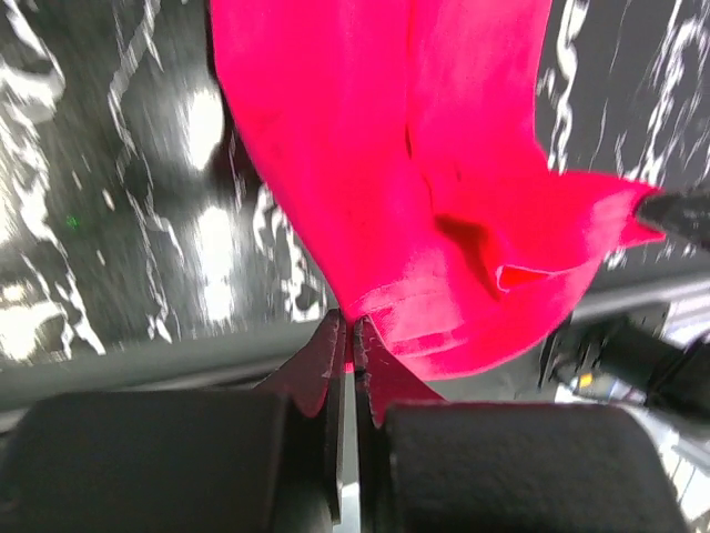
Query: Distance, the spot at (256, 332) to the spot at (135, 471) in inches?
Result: 9.7 inches.
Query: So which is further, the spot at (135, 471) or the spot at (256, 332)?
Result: The spot at (256, 332).
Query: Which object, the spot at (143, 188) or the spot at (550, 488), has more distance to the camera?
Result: The spot at (143, 188).
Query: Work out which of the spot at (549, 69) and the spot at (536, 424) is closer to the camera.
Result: The spot at (536, 424).
